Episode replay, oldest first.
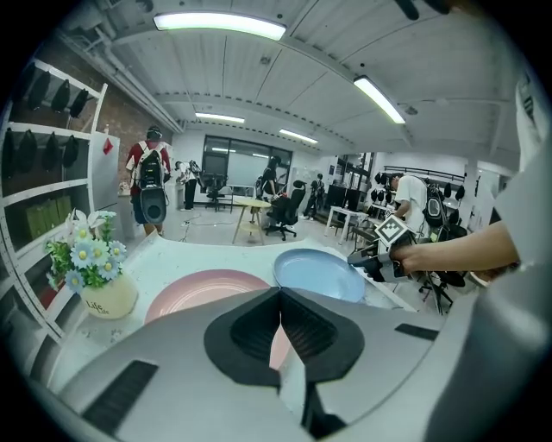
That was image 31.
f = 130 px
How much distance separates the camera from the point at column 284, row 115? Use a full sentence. The point at column 284, row 115 is at a depth of 9.0 feet.
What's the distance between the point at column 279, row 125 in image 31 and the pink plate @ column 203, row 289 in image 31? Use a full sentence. distance from the point at column 279, row 125 in image 31 to the pink plate @ column 203, row 289 in image 31 is roughly 14.9 feet
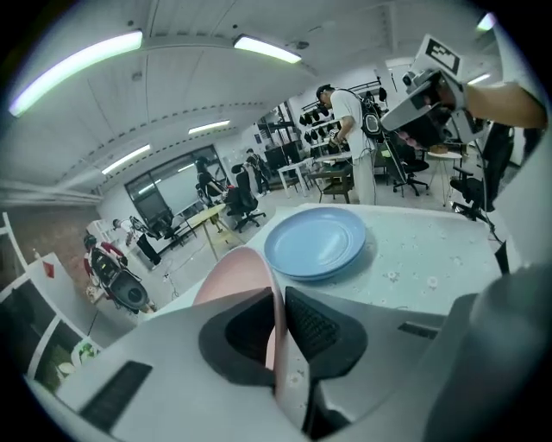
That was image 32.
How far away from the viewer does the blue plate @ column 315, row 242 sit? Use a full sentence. The blue plate @ column 315, row 242 has a depth from the camera of 1.1 feet.
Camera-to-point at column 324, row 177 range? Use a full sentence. The z-distance from the camera to the point at column 324, row 177 is 5.4 feet.
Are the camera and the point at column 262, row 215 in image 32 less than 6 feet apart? No
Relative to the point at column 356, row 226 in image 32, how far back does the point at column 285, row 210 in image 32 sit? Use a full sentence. With the point at column 356, row 226 in image 32 set to zero depth, the point at column 285, row 210 in image 32 sits at 0.9 feet.
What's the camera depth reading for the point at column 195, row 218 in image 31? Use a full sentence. Along the camera's viewing axis, the point at column 195, row 218 in image 31 is 9.4 feet out.
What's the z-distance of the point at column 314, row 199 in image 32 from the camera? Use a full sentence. The distance between the lens and the point at column 314, row 199 in image 32 is 8.8 feet.
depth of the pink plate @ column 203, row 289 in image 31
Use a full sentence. The estimated depth of the pink plate @ column 203, row 289 in image 31 from the camera is 0.8 feet.
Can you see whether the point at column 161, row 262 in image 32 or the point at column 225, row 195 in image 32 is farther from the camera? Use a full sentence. Of the two, the point at column 161, row 262 in image 32 and the point at column 225, row 195 in image 32, the farther is the point at column 161, row 262 in image 32.
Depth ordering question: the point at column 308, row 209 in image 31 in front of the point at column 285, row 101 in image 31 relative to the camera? No
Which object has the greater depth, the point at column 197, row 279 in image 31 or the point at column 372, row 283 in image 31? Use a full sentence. Between the point at column 197, row 279 in image 31 and the point at column 372, row 283 in image 31, the one lying at greater depth is the point at column 372, row 283 in image 31.
